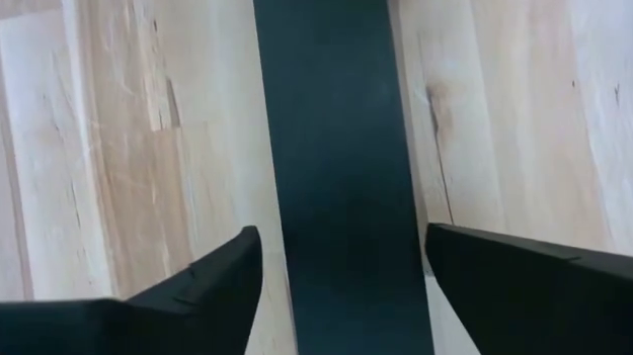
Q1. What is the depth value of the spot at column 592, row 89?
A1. about 0.158m

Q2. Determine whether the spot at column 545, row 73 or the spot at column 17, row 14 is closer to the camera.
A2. the spot at column 545, row 73

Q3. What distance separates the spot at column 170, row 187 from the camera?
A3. about 0.183m

